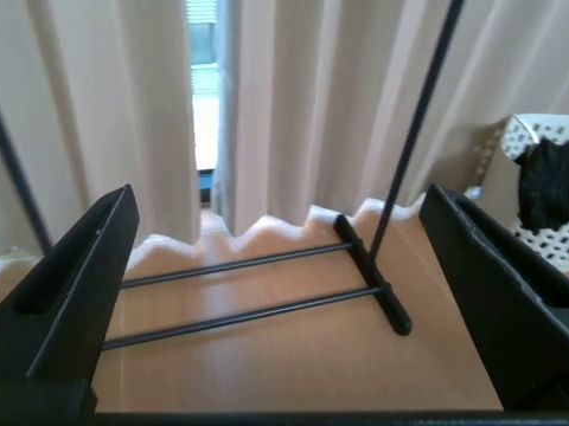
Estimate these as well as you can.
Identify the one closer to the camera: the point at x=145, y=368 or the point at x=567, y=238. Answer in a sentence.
The point at x=145, y=368 is nearer.

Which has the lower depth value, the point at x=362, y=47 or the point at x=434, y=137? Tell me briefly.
the point at x=362, y=47

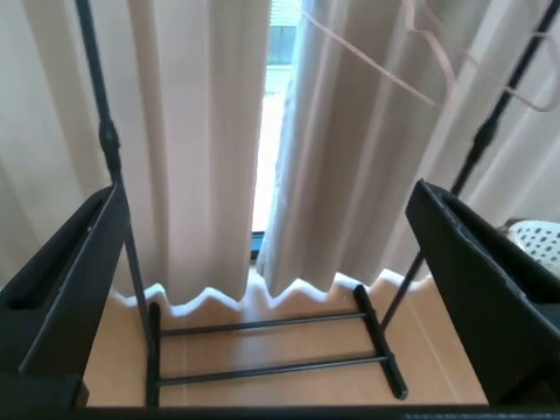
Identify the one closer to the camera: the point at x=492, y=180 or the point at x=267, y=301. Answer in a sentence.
The point at x=492, y=180 is nearer.

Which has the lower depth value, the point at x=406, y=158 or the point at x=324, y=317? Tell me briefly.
the point at x=406, y=158

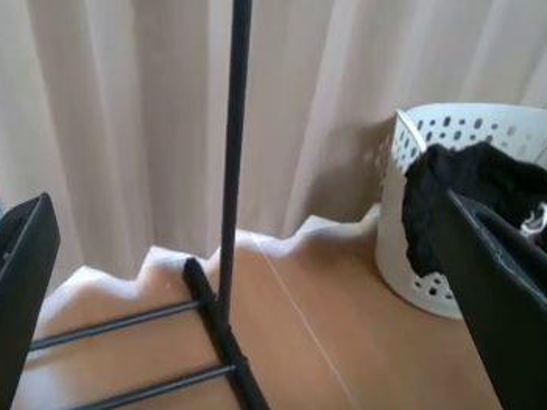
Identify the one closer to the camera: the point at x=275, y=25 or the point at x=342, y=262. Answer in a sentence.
The point at x=275, y=25 is nearer.

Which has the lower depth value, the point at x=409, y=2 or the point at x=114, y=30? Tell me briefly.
the point at x=114, y=30

